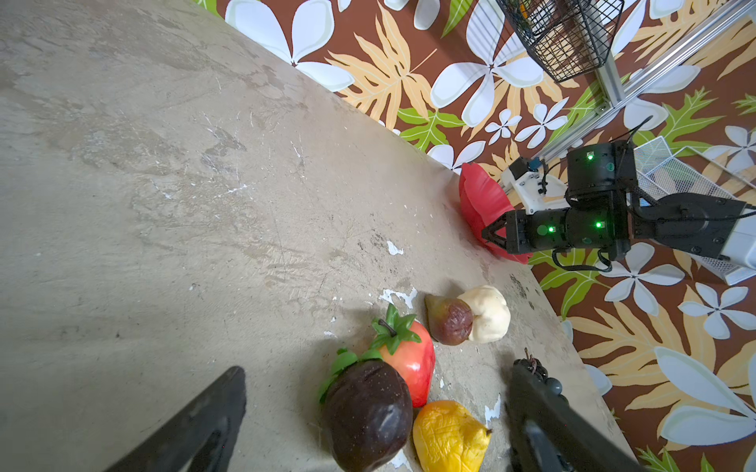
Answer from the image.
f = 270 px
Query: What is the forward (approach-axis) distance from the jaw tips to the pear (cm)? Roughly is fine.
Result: 16 cm
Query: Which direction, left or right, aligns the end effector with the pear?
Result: right
